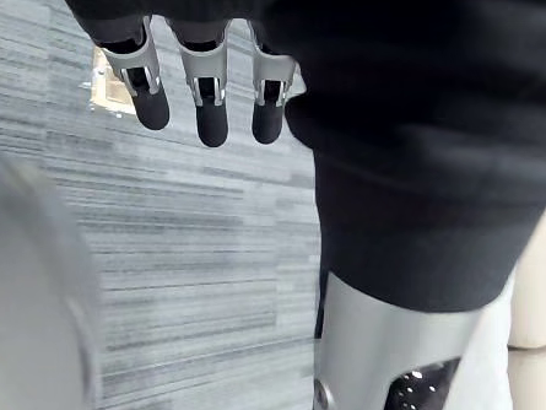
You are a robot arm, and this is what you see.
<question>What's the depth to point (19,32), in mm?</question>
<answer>~507 mm</answer>
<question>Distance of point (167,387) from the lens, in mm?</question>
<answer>~628 mm</answer>
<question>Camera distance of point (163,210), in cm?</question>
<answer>~63.0 cm</answer>
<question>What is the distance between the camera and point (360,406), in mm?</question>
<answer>~77 mm</answer>
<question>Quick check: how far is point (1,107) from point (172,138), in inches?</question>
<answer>~9.3 in</answer>
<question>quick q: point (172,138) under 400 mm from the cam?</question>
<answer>no</answer>
